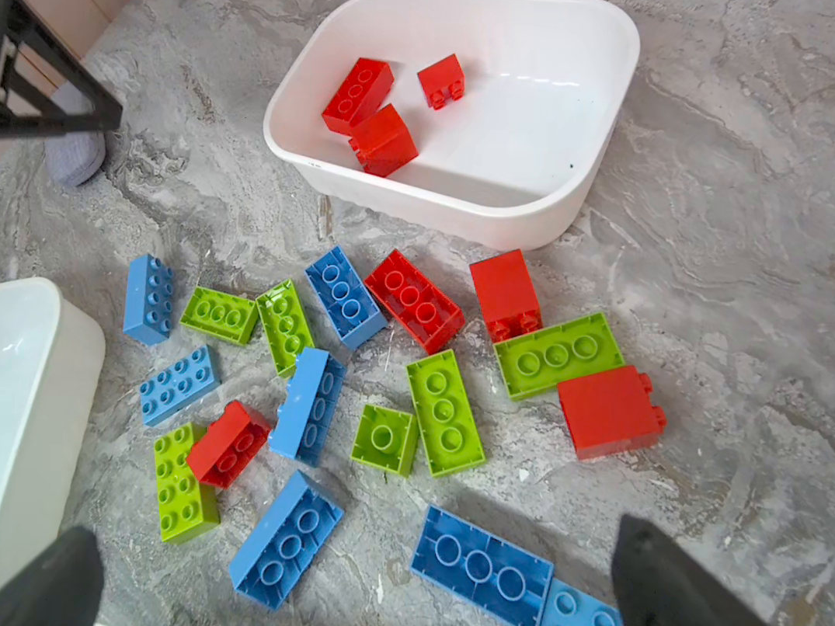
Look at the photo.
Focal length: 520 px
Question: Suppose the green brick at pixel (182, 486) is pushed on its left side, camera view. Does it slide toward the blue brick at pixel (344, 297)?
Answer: Yes.

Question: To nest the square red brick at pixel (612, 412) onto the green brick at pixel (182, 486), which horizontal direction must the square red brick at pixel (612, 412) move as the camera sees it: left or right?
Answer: Left.

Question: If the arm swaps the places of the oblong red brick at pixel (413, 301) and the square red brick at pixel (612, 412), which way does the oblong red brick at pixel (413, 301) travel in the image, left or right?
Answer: Right.

